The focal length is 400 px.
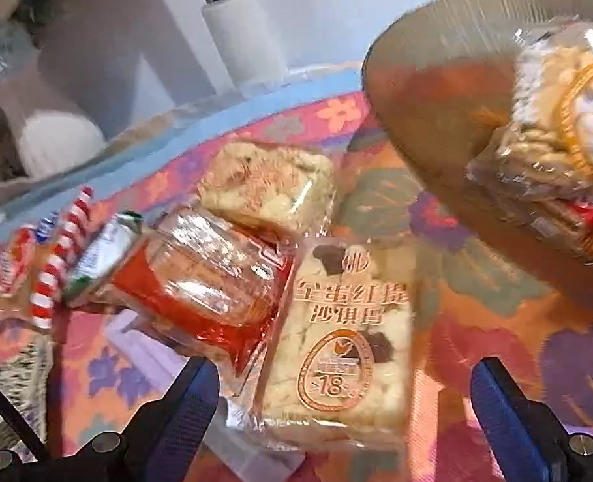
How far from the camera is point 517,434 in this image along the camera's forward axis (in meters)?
0.07

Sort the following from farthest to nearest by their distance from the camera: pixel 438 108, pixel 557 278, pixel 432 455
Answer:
pixel 438 108, pixel 432 455, pixel 557 278

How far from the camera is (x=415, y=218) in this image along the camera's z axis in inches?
7.42

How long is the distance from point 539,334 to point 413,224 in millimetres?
82

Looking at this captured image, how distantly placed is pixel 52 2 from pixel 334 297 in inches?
14.27

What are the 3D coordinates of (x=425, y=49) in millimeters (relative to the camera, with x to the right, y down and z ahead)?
(68, -105, 192)

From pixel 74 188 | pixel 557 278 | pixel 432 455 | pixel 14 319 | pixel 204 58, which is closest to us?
pixel 557 278

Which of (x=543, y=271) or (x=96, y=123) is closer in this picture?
(x=543, y=271)

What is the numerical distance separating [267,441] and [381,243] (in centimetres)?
8.3

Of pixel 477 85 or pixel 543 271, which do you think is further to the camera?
pixel 477 85

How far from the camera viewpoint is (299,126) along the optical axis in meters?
0.26

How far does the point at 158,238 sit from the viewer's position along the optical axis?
16.5cm

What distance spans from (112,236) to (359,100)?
0.18m

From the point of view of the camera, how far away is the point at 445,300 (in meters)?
0.15

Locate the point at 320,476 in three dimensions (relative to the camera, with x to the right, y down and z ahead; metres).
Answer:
(0.007, 0.084, 0.126)

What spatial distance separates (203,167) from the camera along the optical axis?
0.902 feet

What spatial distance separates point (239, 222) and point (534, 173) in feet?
0.45

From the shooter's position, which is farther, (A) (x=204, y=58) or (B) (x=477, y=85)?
(A) (x=204, y=58)

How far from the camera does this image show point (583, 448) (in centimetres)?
5.9

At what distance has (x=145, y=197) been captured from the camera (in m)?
0.30

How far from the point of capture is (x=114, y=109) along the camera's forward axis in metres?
0.41

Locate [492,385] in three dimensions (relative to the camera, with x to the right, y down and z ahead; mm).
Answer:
(50, 37, 90)

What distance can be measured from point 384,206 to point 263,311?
0.274 ft
